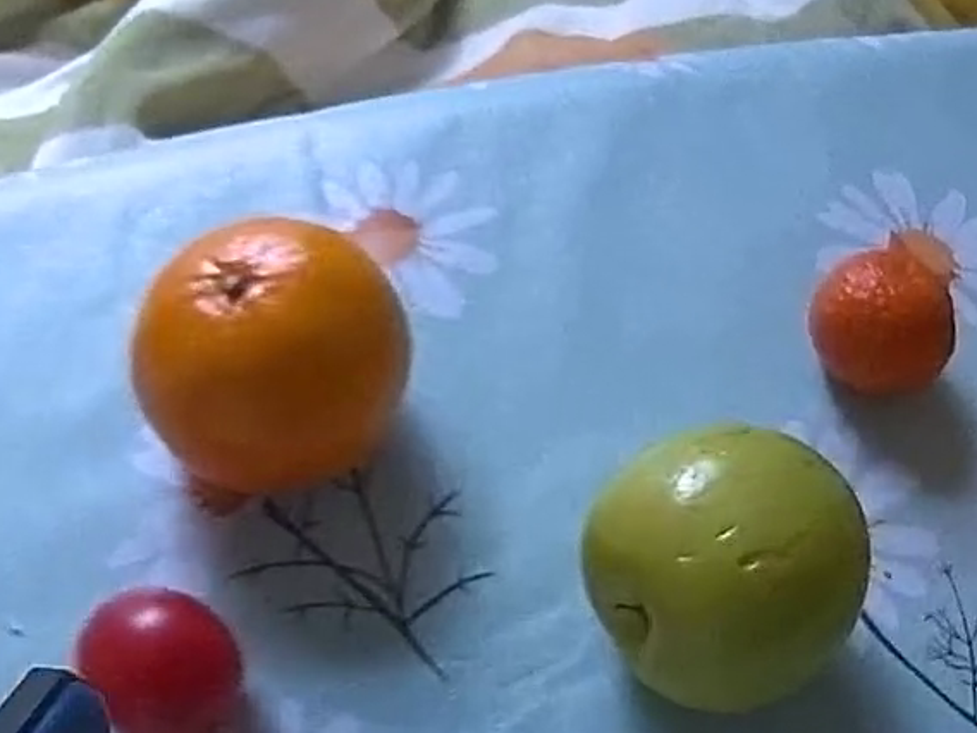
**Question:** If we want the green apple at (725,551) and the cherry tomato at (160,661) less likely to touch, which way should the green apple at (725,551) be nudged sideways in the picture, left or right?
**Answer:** right

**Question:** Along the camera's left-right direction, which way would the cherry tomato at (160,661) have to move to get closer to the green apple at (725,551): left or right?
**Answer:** right

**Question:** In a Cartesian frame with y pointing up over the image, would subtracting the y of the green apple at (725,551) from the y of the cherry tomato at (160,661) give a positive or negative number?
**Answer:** negative

